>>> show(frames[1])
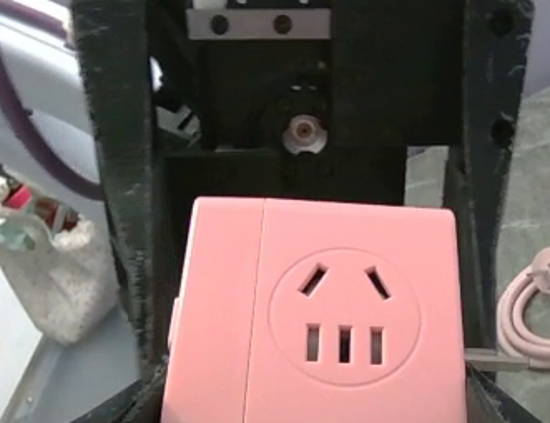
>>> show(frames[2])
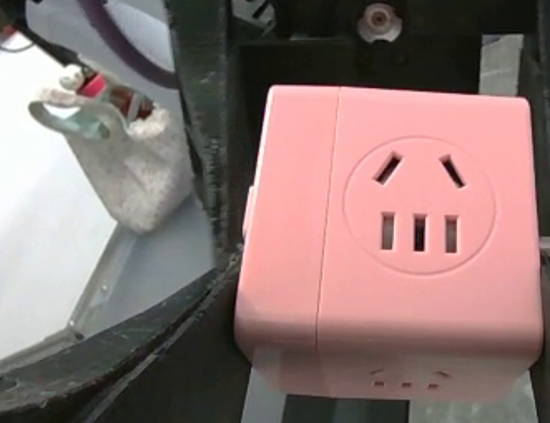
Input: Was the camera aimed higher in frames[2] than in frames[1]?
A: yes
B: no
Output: B
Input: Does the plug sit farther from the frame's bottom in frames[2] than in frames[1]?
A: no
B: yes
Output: B
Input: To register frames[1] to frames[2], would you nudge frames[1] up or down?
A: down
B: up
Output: B
